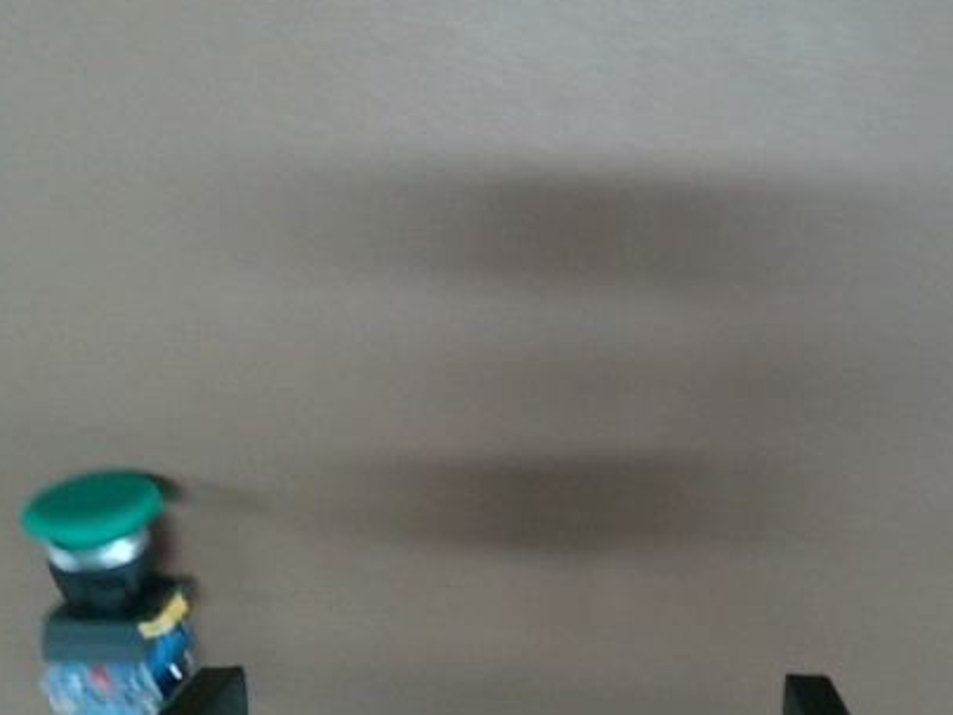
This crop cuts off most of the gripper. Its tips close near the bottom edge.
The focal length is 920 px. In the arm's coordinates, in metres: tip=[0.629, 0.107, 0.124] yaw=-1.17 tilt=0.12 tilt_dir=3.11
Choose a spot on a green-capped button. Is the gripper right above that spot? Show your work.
Green-capped button: pixel (88, 513)
Going straight down, the gripper lands at: (566, 463)
Offset right in the picture ≈ -0.144 m
Offset up in the picture ≈ -0.009 m
Picture right, in the arm's axes = (cos(yaw), sin(yaw)) = (cos(-1.17), sin(-1.17)) = (0.390, -0.921)
Picture up, in the arm's axes = (-sin(yaw), cos(yaw)) = (0.921, 0.390)
Move = offset right × picture right + offset up × picture up = -0.144 × (0.390, -0.921) + (-0.009) × (0.921, 0.390) = (-0.064, 0.129) m
New position = tip + move = (0.629, 0.107) + (-0.064, 0.129) = (0.565, 0.236) m
Distance to move = √((-0.064)² + 0.129²) = 0.144 m
Lined up (within 0.02 m)? 0.144 ≥ 0.02, so no
